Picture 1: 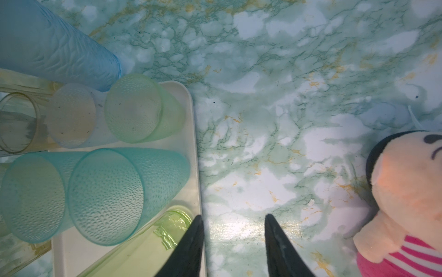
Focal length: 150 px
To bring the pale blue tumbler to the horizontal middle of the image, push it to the right.
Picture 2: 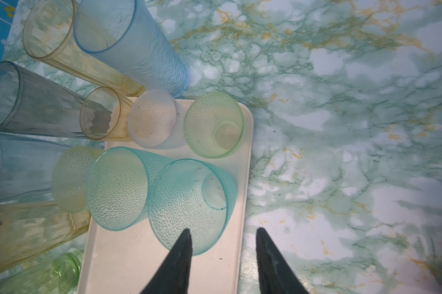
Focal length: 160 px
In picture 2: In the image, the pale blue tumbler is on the left.
